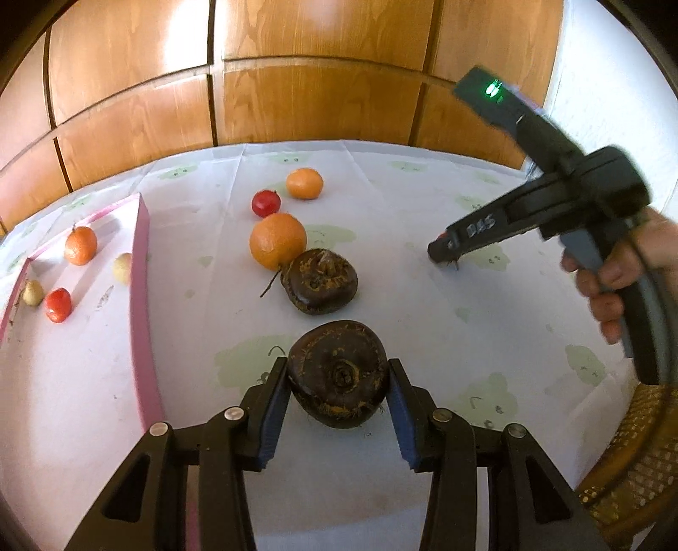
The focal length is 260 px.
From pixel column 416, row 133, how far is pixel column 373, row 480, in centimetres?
56.3 centimetres
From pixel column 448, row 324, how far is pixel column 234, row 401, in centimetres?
14.8 centimetres
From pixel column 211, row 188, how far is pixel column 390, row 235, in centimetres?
21.3 centimetres
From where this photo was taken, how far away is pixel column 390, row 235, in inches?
9.2 inches
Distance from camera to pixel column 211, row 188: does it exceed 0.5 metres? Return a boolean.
false
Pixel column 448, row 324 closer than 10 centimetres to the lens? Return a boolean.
false
